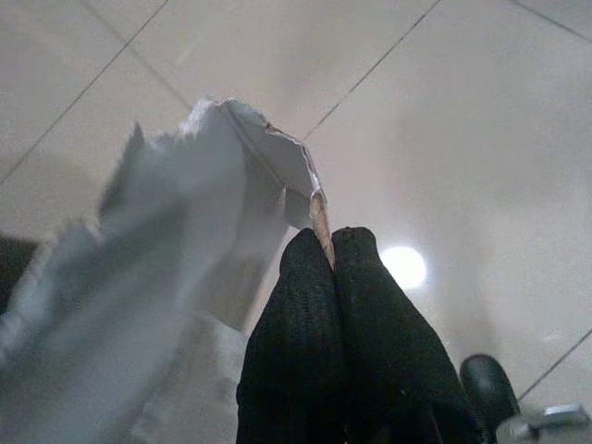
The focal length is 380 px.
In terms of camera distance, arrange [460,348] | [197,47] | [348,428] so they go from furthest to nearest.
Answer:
[197,47] → [460,348] → [348,428]

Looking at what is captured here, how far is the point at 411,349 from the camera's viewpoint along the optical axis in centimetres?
6.0

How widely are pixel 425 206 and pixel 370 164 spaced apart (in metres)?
0.118

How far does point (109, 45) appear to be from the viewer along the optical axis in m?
0.893

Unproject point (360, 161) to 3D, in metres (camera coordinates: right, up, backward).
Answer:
(0.105, 0.106, -0.651)

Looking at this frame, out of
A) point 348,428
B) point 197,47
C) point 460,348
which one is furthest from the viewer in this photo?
point 197,47

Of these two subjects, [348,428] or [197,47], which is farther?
[197,47]

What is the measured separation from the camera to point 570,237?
1.803 ft

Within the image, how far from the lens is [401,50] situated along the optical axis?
671 millimetres

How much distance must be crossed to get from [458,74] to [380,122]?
151mm

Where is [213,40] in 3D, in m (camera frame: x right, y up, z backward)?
(-0.188, 0.396, -0.810)

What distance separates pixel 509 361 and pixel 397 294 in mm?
579

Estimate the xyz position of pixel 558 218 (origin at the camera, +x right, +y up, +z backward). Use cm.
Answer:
(38.7, 0.6, -55.7)

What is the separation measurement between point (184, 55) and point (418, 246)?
642mm

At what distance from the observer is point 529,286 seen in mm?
552

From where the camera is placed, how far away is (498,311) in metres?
0.557

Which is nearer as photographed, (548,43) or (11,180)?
(548,43)

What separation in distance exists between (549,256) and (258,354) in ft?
2.023

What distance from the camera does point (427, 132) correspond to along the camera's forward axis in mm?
629

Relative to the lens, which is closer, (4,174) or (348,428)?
(348,428)

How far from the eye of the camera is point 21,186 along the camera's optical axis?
884mm

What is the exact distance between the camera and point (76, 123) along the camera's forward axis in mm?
871

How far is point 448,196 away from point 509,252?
0.403 ft
